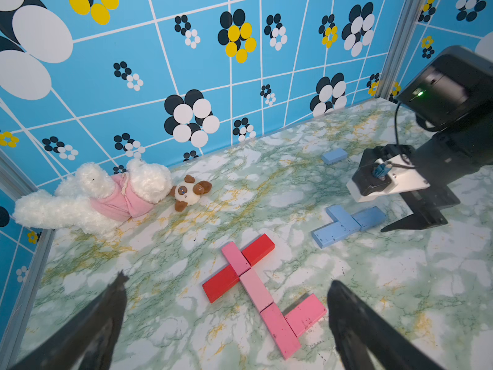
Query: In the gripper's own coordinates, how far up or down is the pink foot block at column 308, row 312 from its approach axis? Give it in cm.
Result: 23.5 cm down
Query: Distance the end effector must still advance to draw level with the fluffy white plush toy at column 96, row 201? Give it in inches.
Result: ~10.9 in
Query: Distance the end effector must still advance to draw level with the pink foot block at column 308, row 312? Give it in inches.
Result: ~5.2 in
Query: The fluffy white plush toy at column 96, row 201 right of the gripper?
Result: No
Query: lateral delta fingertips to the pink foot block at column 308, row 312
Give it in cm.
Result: 13.2 cm to the right
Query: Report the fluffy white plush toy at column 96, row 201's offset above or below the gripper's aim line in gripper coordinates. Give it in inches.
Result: 5.5 in down
